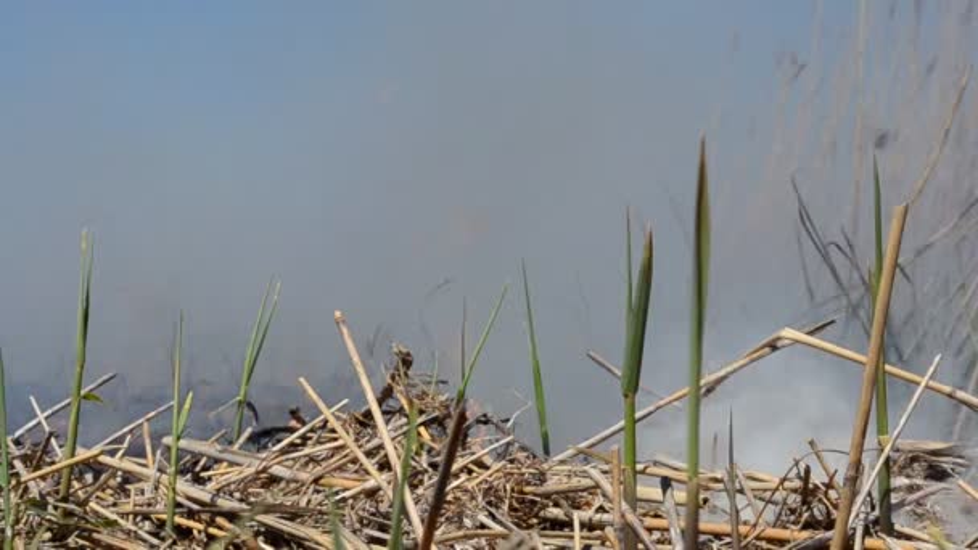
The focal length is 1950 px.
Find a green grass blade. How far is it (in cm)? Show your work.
Position in the image: (880, 370)
Opposite edges: (874, 155), (887, 534)
Span in pixels = sqrt((887 - 874)**2 + (534 - 155)**2) = 379 px
Physical span ~ 33.6 cm
Depth = focal length * physical span / span in pixels = 1950 * 33.6 / 379 = 172.9 cm
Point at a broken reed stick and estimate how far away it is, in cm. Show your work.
Position in the image: (705, 385)
Opposite edges: (550, 462), (834, 320)
Span in pixels = sqrt((834 - 550)**2 + (462 - 320)**2) = 318 px
Physical span ~ 29.2 cm
Depth = focal length * physical span / span in pixels = 1950 * 29.2 / 318 = 179.1 cm
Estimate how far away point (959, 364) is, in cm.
228.8
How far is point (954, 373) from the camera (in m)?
2.28
